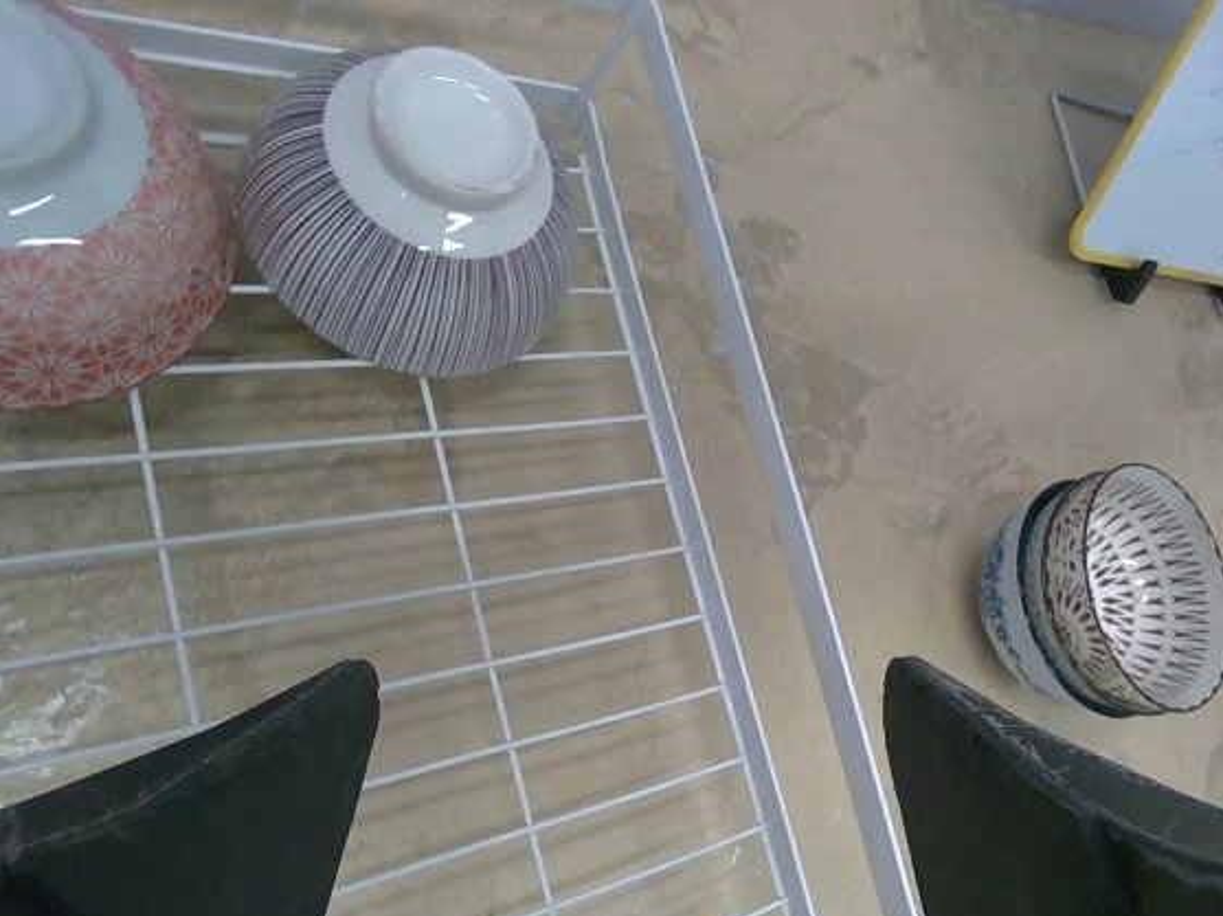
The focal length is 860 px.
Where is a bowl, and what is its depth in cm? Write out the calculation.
Location: (405, 209)
Edges: (238, 213), (571, 213)
Span in pixels = 571 - 238 = 333 px
True span ~ 10.2 cm
Depth = focal length * true span / span in pixels = 860 * 10.2 / 333 = 26.3 cm
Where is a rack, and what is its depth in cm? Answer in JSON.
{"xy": [277, 460], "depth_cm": 29.9}
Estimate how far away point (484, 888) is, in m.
0.30
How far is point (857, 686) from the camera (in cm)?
40.2
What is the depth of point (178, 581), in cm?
27.6
